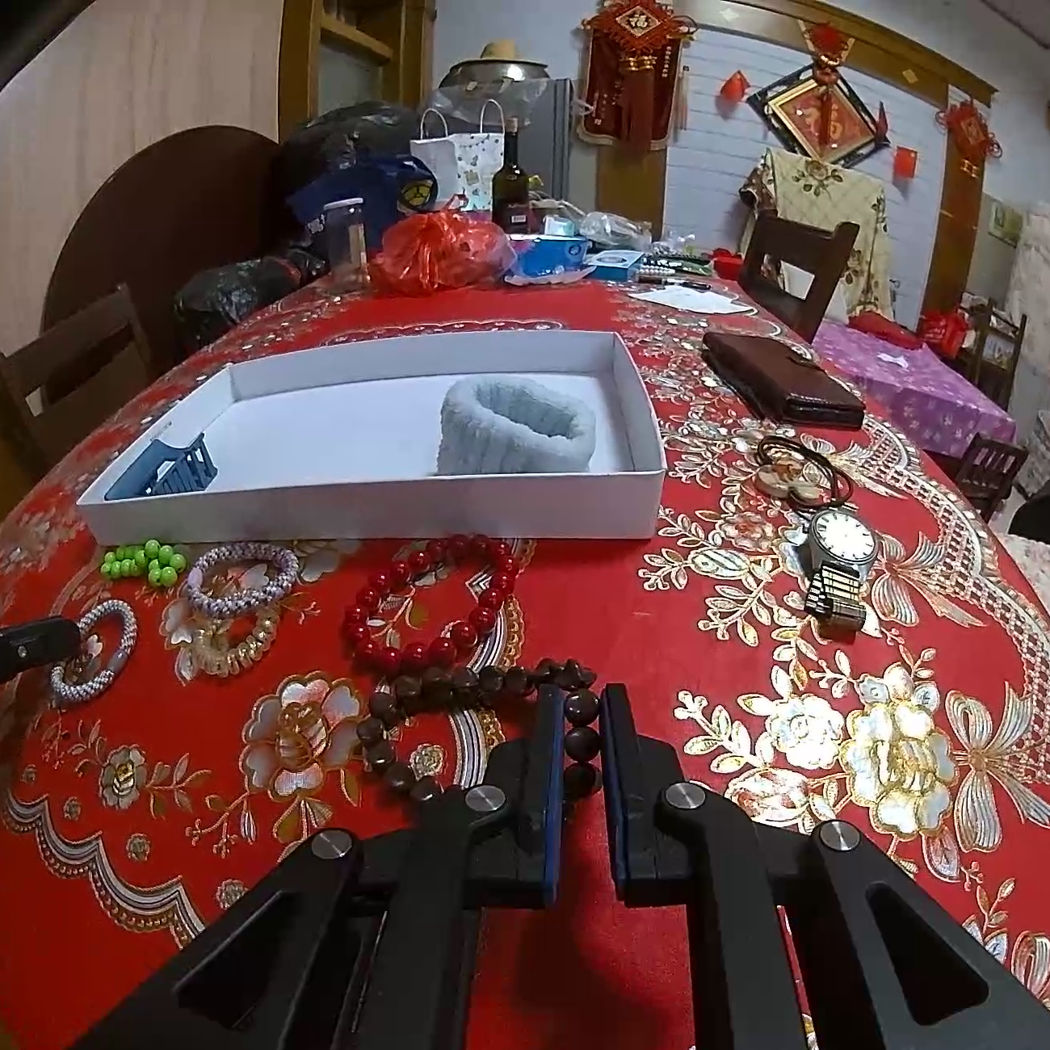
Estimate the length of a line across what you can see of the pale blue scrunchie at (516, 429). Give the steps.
True size ≈ 6.7 cm
Opposite edges: (440, 425), (595, 425)
Size in the image = 595 - 440 = 155 px
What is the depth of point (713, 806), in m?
0.068
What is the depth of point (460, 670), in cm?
15.4
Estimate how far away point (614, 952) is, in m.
0.098
